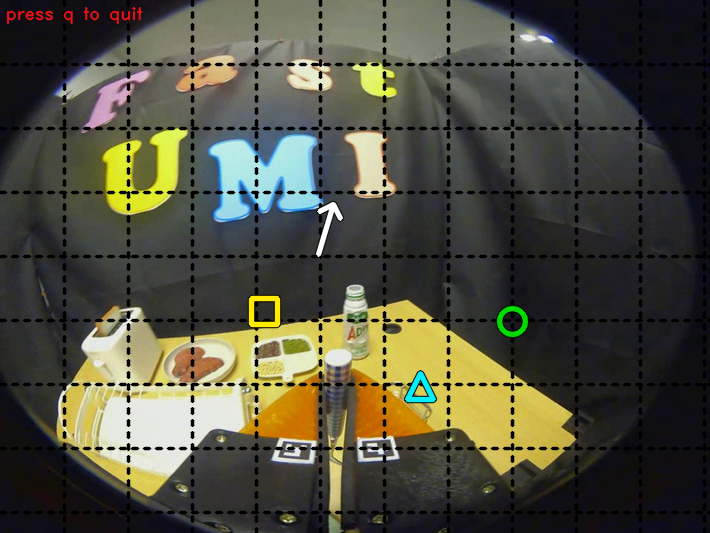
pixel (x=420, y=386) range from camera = 42.5 cm.
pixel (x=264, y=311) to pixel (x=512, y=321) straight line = 90.3 cm.
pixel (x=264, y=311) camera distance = 78.1 cm.
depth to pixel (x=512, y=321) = 76.3 cm.
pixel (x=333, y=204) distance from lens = 83.7 cm.
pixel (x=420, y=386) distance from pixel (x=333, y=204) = 69.5 cm.
